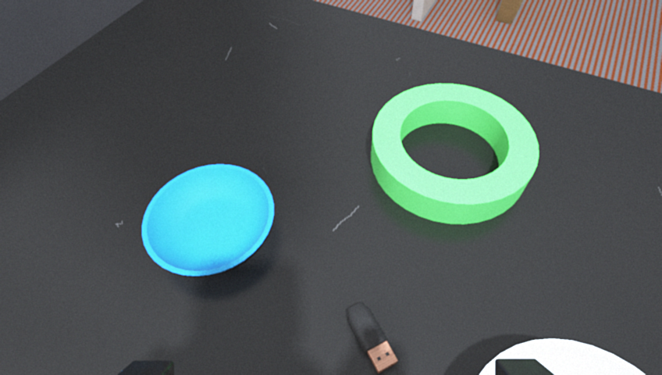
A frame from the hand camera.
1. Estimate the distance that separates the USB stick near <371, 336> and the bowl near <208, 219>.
13.4 cm
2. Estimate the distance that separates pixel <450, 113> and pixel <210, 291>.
22.0 cm
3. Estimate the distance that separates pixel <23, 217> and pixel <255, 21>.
27.4 cm
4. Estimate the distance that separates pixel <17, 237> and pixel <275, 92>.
21.8 cm
